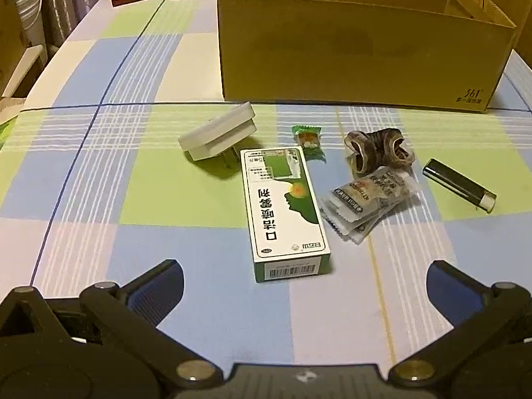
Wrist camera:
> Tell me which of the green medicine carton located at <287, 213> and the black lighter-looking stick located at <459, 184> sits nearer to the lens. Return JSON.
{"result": "green medicine carton"}
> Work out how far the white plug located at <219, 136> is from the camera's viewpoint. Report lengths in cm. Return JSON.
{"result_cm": 32.1}
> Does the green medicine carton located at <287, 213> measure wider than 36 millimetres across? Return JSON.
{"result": true}
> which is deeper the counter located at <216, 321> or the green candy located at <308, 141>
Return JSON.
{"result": "green candy"}
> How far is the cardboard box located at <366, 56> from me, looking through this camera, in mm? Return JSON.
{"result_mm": 389}
